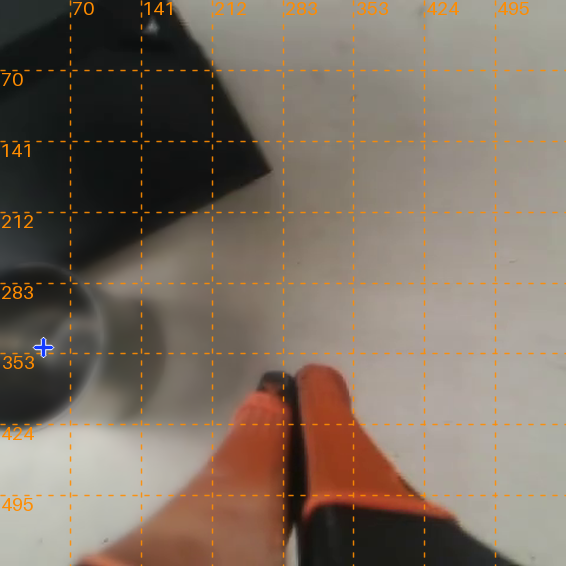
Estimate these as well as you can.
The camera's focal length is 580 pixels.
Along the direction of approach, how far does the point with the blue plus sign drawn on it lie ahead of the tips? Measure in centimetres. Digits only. 22.0
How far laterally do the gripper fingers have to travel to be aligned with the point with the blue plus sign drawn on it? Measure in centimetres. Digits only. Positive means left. 15.6
